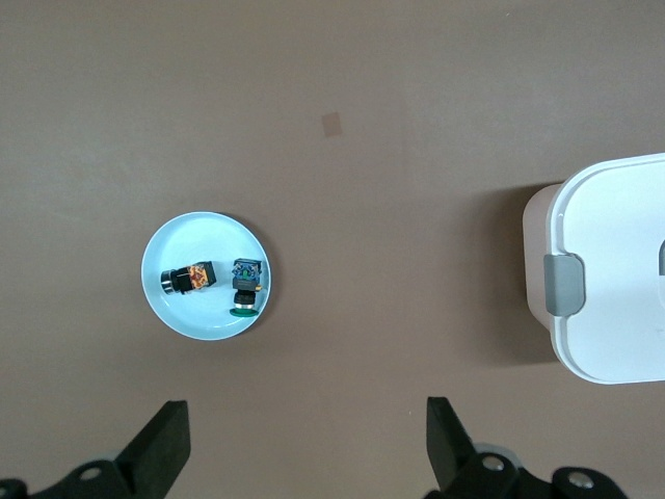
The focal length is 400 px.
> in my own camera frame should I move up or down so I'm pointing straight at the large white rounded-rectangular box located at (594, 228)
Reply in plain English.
To line up on the large white rounded-rectangular box, the camera view shows the gripper should go up.
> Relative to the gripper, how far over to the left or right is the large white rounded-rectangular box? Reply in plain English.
Laterally, the large white rounded-rectangular box lies away from the gripper tips by 26.6 centimeters right.
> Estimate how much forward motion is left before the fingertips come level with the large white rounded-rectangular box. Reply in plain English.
Only counting the approach direction, the large white rounded-rectangular box is forward of the fingertip plane by 23.8 centimeters.
